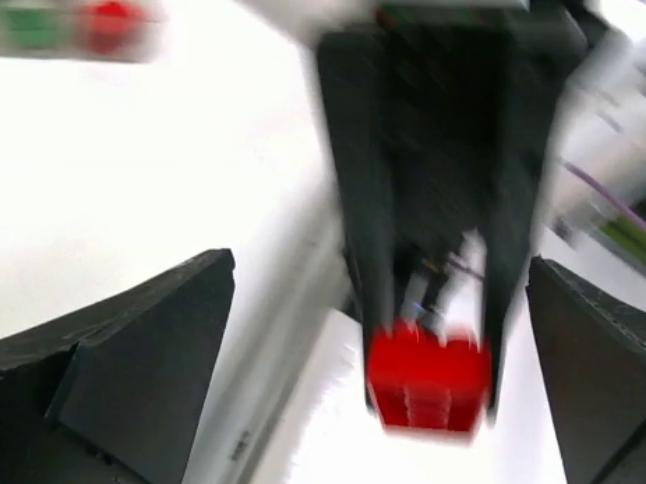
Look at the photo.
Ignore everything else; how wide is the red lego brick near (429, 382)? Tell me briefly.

Something like 0.039 m.

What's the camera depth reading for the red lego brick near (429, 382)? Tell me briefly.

Roughly 0.172 m from the viewpoint.

